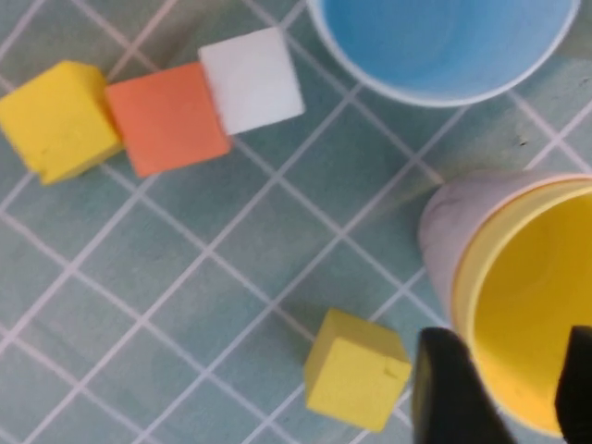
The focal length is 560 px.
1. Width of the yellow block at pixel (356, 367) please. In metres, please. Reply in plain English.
The width of the yellow block at pixel (356, 367) is 0.046 metres.
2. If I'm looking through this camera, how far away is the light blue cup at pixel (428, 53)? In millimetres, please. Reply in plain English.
Along the camera's viewing axis, the light blue cup at pixel (428, 53) is 240 millimetres out.
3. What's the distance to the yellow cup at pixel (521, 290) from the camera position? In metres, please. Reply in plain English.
The yellow cup at pixel (521, 290) sits 0.247 metres from the camera.
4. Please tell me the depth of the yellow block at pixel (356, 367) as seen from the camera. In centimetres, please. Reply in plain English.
Relative to the camera, the yellow block at pixel (356, 367) sits at a depth of 23.7 centimetres.
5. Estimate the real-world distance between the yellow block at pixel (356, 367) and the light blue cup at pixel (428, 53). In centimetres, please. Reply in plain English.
Straight-line distance, the yellow block at pixel (356, 367) to the light blue cup at pixel (428, 53): 13.7 centimetres.
